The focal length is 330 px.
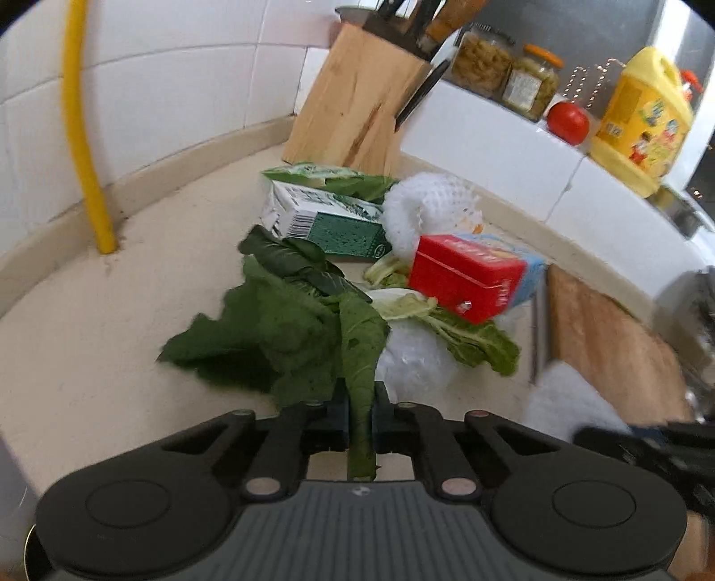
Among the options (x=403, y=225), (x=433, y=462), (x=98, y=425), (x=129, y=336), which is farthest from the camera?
(x=403, y=225)

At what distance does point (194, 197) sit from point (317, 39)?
34.0 cm

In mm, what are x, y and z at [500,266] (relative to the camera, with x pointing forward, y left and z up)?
(200, -91, 27)

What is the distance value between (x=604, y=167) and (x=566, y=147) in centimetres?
6.9

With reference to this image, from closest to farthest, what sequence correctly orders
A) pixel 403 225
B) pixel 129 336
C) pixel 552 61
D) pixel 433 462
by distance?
pixel 433 462, pixel 129 336, pixel 403 225, pixel 552 61

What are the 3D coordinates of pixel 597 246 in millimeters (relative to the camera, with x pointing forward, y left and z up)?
(414, -370, 96)

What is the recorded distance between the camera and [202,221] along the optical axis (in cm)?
30.0

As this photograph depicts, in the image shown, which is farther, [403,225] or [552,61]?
[552,61]

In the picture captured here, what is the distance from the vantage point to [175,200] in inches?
12.27

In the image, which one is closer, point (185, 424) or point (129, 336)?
point (185, 424)

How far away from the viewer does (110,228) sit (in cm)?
23.0

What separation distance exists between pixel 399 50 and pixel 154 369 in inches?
15.06

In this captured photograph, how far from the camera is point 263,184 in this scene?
37.4 centimetres

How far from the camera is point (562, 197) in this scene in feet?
1.315

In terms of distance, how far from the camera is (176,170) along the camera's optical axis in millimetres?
312

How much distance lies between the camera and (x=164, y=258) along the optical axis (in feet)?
0.833

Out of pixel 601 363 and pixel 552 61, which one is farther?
pixel 552 61

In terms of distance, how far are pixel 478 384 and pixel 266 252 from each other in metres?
0.187

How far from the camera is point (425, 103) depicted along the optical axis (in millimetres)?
405

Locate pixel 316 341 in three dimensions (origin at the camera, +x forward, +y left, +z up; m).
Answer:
(0.167, 0.022, -0.017)

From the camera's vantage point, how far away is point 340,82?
1.081 feet

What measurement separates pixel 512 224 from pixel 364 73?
297 mm

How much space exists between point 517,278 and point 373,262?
0.142 meters
